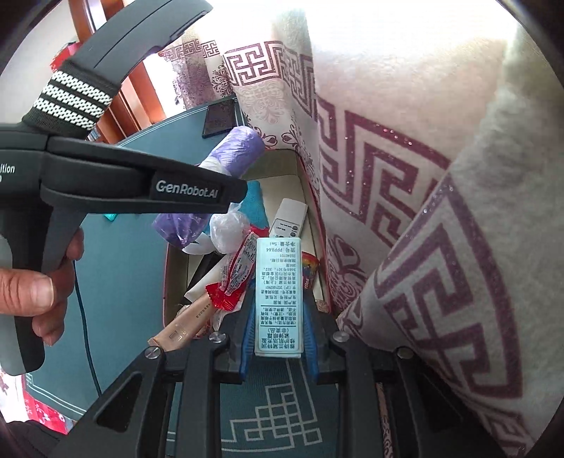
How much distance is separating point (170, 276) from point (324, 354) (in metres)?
0.216

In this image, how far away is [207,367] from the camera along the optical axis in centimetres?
6.0

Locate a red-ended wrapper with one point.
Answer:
[226, 298]

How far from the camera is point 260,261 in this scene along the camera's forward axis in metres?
0.119

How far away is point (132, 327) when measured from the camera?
0.262m

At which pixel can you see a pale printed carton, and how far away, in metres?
(279,296), 0.113 metres

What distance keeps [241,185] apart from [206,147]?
40.6 centimetres

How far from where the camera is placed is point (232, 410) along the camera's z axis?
19.9cm

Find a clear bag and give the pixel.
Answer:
(229, 229)

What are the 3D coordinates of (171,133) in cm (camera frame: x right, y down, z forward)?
(-29.7, -29.5, 49.2)

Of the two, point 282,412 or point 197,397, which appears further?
point 282,412

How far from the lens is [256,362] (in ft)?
0.751

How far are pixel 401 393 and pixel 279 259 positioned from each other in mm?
90

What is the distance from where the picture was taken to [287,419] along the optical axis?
18.6cm

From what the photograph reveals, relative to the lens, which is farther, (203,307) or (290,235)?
(290,235)

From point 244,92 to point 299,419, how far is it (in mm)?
399

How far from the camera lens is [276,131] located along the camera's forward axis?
10.95 inches

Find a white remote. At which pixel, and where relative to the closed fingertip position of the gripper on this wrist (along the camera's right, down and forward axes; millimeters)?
(290,220), offset (15, -63, 165)

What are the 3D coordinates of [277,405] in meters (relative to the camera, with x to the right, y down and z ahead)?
(-0.002, 0.192, 0.198)

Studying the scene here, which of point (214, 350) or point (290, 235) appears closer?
point (214, 350)

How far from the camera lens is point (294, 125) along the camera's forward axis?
0.244 meters
